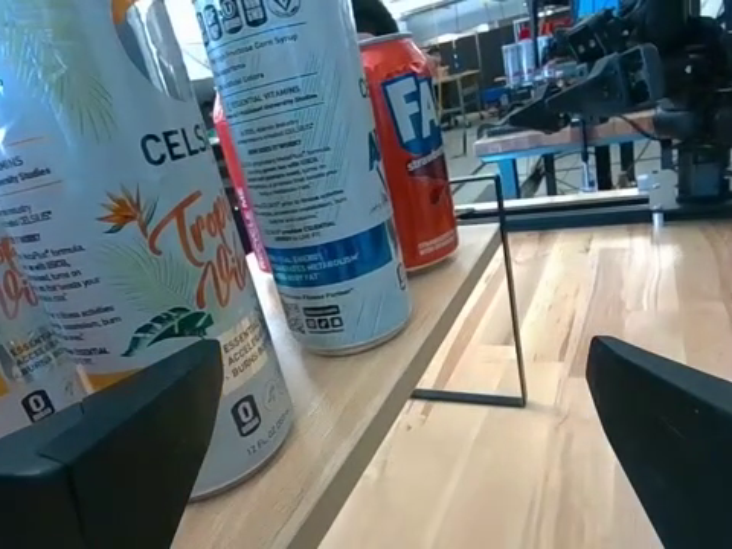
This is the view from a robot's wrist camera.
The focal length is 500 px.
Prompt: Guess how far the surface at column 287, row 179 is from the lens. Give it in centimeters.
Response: 18.3

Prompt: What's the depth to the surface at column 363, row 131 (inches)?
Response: 7.4

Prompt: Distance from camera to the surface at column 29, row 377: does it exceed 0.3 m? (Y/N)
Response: N.

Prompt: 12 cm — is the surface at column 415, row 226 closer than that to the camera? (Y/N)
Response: N.

